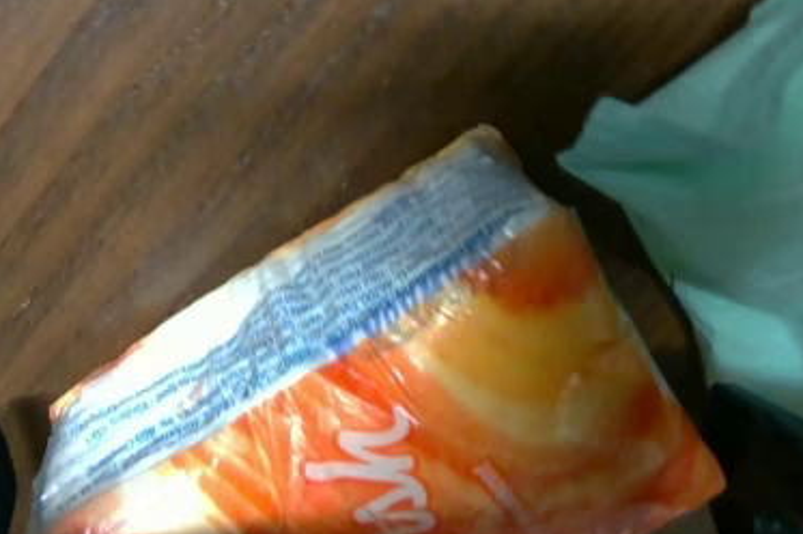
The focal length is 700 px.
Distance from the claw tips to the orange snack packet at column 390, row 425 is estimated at 0.025 m.
